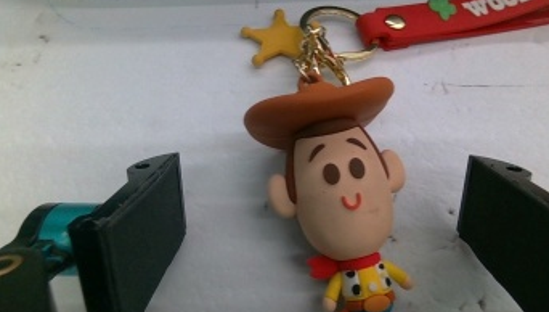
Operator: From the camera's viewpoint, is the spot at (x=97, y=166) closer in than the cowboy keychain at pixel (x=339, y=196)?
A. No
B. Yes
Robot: A
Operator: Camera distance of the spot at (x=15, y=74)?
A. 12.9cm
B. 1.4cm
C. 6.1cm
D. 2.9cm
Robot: A
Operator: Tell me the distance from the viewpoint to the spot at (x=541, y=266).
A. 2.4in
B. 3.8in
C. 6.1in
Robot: A
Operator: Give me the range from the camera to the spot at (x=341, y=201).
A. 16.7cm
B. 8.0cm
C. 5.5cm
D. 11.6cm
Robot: B
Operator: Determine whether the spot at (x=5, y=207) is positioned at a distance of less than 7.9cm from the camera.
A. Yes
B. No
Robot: B
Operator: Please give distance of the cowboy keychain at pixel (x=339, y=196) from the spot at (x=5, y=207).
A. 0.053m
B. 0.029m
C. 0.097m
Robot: C
